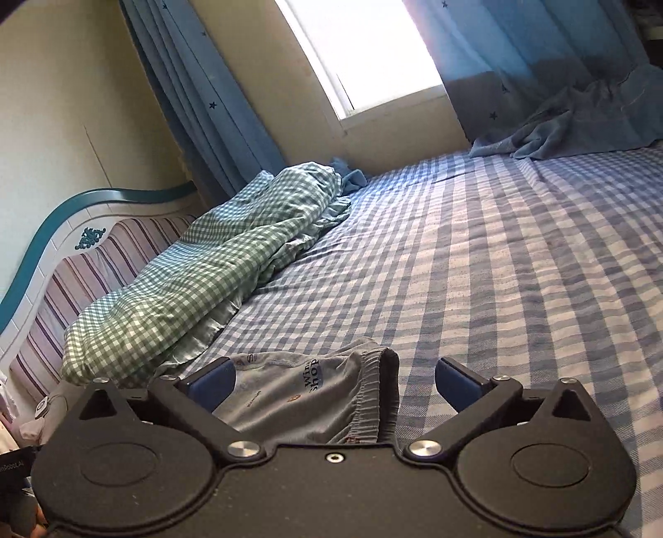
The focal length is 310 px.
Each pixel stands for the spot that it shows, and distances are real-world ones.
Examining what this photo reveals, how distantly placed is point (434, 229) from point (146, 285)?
723 millimetres

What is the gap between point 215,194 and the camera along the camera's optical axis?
4.654ft

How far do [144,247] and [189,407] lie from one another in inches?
53.98

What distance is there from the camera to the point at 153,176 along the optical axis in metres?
1.294

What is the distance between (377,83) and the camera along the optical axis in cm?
113.4

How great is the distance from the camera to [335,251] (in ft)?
2.267

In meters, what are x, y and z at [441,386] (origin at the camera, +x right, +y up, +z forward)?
(0.046, -0.044, 0.124)

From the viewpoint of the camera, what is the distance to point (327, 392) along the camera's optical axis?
278 mm

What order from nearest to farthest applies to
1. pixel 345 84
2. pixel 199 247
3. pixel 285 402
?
pixel 285 402 → pixel 199 247 → pixel 345 84

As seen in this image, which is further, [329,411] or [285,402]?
[285,402]

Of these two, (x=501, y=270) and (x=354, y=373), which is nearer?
(x=354, y=373)

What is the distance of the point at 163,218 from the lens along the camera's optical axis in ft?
4.242

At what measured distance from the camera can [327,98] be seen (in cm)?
114.5

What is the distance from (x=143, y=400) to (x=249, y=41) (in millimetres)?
1561

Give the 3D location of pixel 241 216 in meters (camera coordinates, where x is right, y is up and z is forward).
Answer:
(-0.287, 0.210, 0.903)

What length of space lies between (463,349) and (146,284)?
2.535 feet

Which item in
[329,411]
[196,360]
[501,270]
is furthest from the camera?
[196,360]

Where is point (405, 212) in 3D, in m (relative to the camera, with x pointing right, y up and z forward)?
(0.171, 0.179, 0.732)

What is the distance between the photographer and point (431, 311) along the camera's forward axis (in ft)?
1.248

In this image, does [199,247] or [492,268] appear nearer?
[492,268]

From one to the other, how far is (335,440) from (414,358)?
134 millimetres

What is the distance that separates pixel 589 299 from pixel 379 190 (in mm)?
836

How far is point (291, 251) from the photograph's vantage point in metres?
0.751
